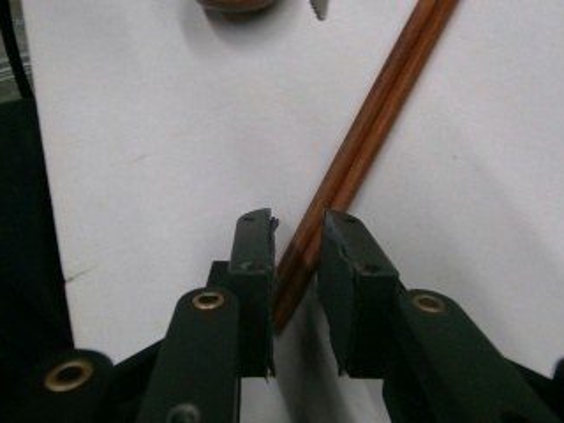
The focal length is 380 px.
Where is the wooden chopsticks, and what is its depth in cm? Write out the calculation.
Location: (363, 147)
Opposite edges: (338, 149), (371, 166)
Span in the image = sqrt((371 - 338)^2 + (166 - 149)^2) = 37 px
Actual span ≈ 1.2 cm
Distance = focal length * actual span / span in the image = 380 * 1.2 / 37 = 12.3 cm
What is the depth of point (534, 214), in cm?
11.8
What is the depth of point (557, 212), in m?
0.118
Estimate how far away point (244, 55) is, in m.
0.154
